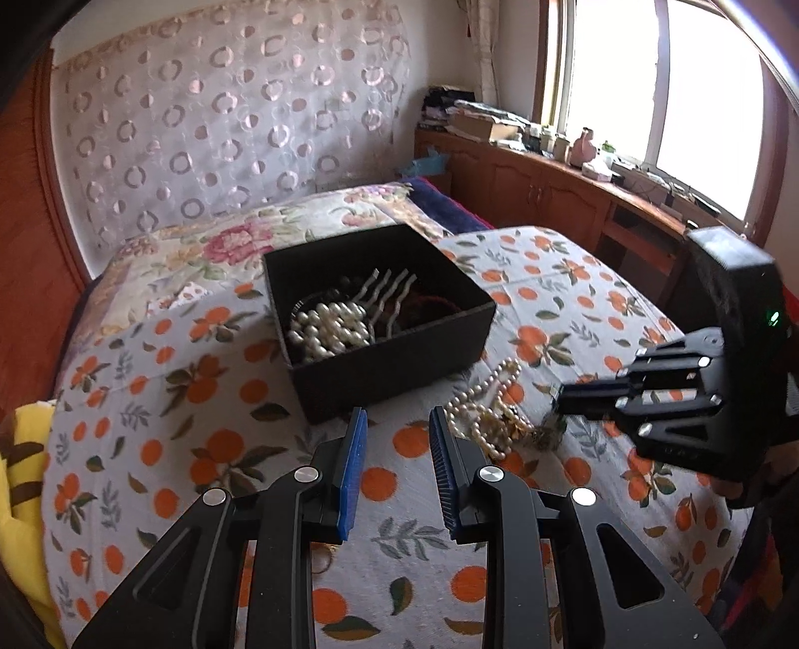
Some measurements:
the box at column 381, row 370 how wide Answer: Around 134 millimeters across.
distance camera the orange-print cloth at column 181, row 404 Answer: I'd say 179 millimeters.
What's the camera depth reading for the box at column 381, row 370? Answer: 170 millimeters from the camera.
